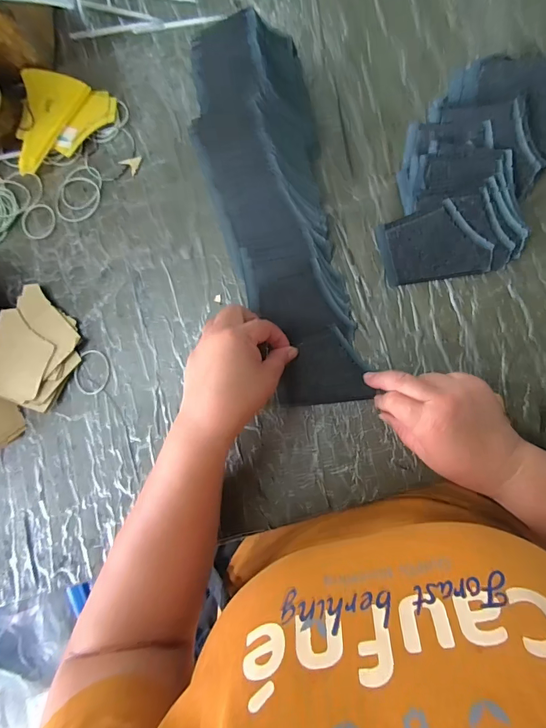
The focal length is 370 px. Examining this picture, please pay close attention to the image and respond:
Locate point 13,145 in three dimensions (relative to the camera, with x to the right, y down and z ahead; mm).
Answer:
(-300, -262, 464)

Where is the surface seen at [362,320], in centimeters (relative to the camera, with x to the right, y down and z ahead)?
(9.7, -4.7, 37.0)

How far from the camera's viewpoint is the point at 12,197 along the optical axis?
18.49 inches

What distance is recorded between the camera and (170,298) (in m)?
0.424

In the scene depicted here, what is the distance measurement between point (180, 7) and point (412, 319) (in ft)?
1.510

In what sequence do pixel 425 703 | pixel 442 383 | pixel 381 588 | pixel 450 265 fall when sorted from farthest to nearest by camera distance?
pixel 450 265 → pixel 442 383 → pixel 381 588 → pixel 425 703

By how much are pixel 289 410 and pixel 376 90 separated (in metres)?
0.358

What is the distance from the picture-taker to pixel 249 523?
38.5 cm

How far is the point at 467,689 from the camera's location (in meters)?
0.179

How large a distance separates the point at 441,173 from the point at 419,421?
24.0cm

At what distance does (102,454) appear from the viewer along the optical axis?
1.428 ft

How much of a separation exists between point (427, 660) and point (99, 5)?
708mm

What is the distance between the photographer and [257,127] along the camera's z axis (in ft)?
1.147

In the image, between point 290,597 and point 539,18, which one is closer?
point 290,597

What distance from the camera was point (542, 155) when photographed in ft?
0.999

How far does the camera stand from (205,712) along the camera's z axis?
225 mm

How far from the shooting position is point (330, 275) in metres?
0.375

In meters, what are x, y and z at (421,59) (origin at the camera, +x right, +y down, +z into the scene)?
(0.163, -0.333, 0.357)

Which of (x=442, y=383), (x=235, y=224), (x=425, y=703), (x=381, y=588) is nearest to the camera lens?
(x=425, y=703)

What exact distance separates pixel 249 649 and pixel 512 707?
5.35 inches

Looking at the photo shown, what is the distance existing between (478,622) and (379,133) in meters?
0.425

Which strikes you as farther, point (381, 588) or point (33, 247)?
point (33, 247)
